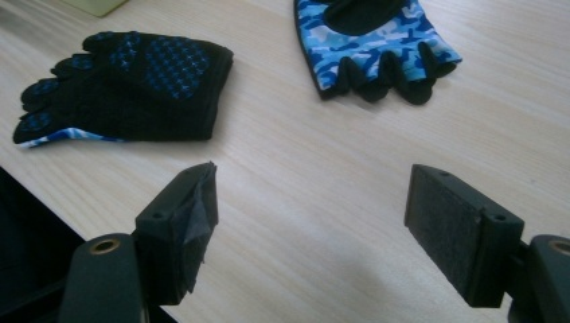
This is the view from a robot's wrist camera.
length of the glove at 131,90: 13 cm
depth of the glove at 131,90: 17 cm
